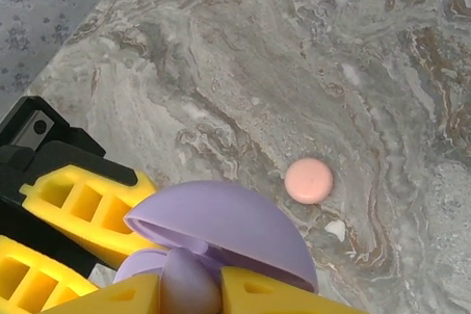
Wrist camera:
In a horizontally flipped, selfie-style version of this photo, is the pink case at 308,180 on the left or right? left
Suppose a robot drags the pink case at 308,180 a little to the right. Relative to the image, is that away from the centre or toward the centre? away from the centre
